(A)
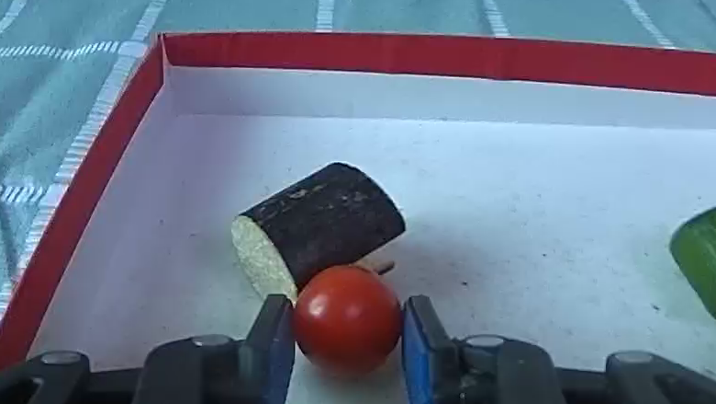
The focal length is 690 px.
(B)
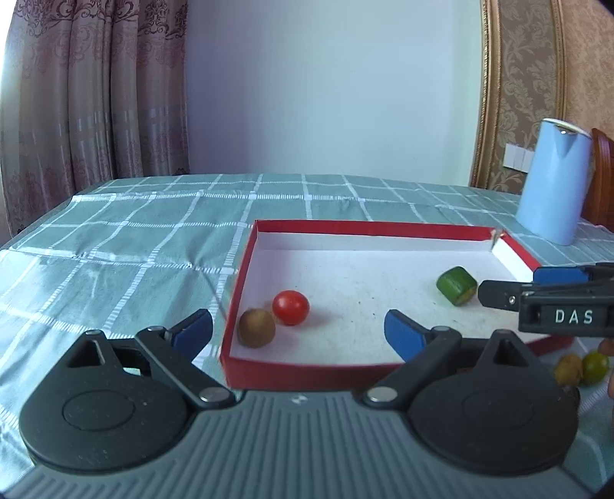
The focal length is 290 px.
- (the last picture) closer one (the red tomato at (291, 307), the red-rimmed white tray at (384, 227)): the red tomato
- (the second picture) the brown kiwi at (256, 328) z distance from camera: 184 mm
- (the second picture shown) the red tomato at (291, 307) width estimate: 28 mm
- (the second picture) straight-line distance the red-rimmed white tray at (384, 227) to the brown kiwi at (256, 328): 199 mm
